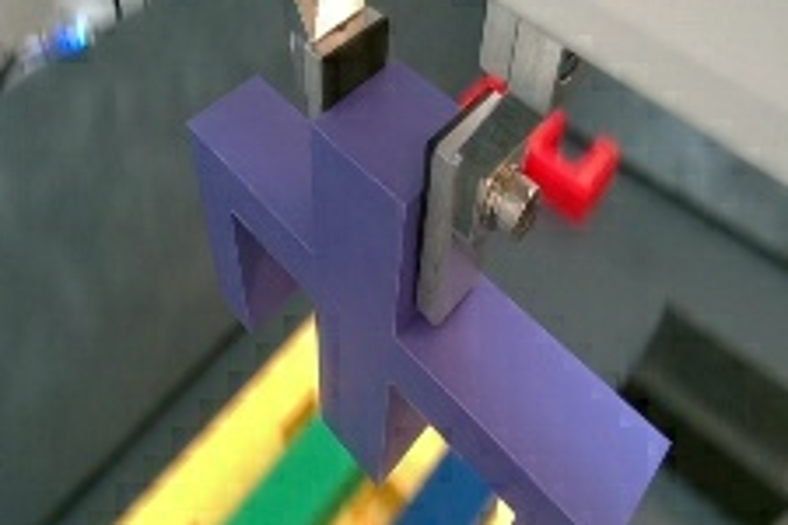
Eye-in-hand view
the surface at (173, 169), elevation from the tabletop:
9.2 centimeters
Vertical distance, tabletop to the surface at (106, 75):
14.6 centimeters
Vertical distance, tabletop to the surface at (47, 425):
3.9 centimeters
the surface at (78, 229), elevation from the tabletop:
9.7 centimeters
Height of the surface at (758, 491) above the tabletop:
3.5 centimeters
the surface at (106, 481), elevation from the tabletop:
0.0 centimeters
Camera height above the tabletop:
37.5 centimeters
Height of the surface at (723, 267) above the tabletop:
0.0 centimeters
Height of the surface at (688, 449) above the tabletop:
2.7 centimeters
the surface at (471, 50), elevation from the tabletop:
3.3 centimeters
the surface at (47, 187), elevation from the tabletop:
12.0 centimeters
